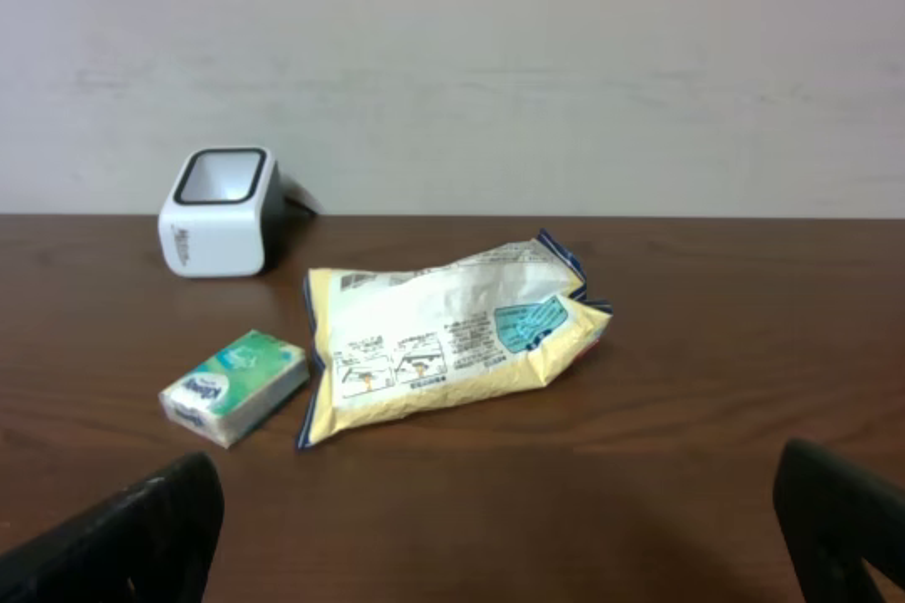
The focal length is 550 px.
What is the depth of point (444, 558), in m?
0.256
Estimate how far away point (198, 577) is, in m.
0.085
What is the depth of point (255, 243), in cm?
47.4
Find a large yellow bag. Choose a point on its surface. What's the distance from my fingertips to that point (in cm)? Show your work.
Where the fingertips would meet: pixel (486, 499), depth ≈ 9.5 cm
Large yellow bag: pixel (456, 334), depth ≈ 33.2 cm
Forward = object depth − fingertip depth = 33.2 − 9.5 = 23.7 cm
Right of the fingertips ≈ -1.9 cm
Down from the fingertips ≈ -1.4 cm
Total distance = √(forward² + right² + down²) = √(23.7² + (-1.9)² + (-1.4)²) = 23.8 cm
